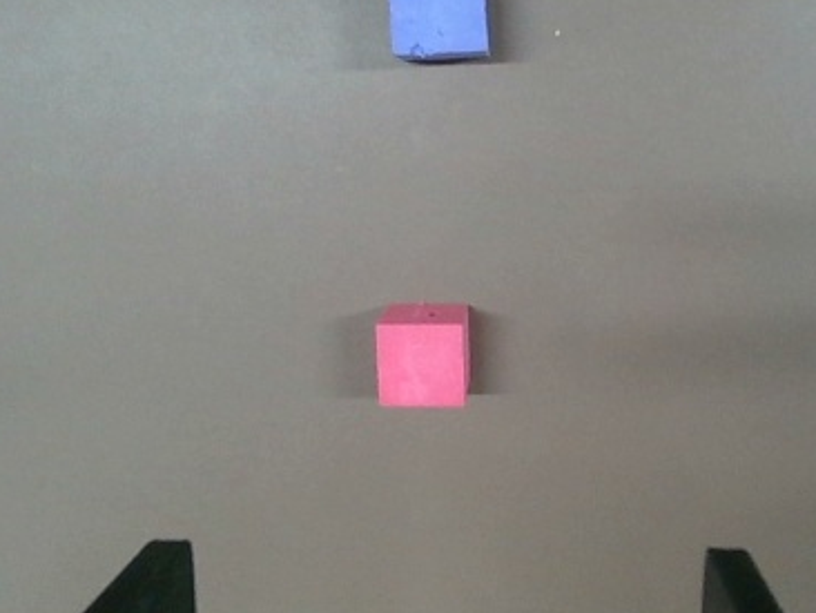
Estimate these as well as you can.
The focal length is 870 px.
<question>Is the straight-line distance from the robot's fingertips to the pinkish-red cube near [424, 353] more than 30 cm? Write 1 for yes and 0 for no.</question>
<answer>1</answer>
<question>Estimate from the photo: is the purple-blue cube near [435, 7] within 100 cm of the gripper's fingertips in a straight line? Write 1 for yes and 0 for no.</question>
<answer>1</answer>
